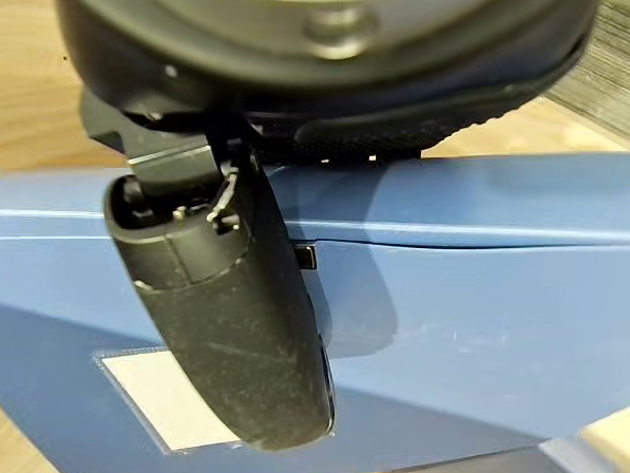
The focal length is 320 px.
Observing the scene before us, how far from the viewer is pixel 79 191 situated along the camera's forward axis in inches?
3.37

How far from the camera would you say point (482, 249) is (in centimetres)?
8.5

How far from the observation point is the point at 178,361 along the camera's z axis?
66 millimetres

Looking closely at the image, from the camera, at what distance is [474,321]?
0.330 ft

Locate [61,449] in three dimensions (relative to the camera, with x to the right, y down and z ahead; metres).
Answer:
(-0.119, 0.100, 0.141)

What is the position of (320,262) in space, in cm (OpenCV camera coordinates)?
(0.1, 0.7, 8.7)

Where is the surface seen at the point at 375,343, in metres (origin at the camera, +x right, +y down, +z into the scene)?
(0.020, 0.036, 0.106)

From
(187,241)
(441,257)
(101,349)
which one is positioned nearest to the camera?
(187,241)

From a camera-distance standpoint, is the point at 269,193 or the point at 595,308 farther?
the point at 595,308

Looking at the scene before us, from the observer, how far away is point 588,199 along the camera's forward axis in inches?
3.47

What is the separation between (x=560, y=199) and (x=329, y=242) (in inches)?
2.52

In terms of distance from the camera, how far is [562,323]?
0.102 meters

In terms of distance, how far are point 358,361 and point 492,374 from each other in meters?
0.050

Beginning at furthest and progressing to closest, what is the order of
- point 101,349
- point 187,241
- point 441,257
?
1. point 101,349
2. point 441,257
3. point 187,241

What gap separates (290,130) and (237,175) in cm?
1.4

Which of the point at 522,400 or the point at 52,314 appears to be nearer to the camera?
the point at 52,314

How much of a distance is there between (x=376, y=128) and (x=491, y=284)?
59mm

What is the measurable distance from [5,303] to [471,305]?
14.4 centimetres

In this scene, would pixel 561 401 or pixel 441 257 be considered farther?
pixel 561 401

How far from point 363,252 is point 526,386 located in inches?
3.67

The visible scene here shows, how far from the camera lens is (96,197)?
0.084 meters

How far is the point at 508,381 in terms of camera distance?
0.393 feet

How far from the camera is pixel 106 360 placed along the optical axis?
11.1 cm
